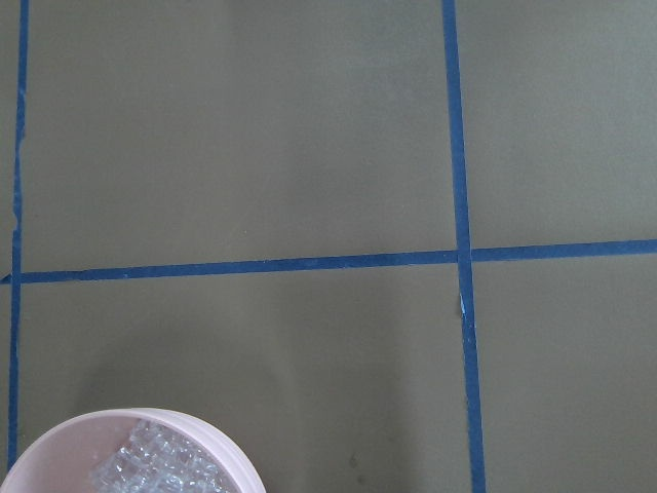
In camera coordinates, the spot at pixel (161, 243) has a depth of 41.9 centimeters.
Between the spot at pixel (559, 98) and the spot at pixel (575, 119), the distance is 2.1 centimeters.
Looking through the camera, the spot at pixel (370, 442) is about 37.2 centimeters away.
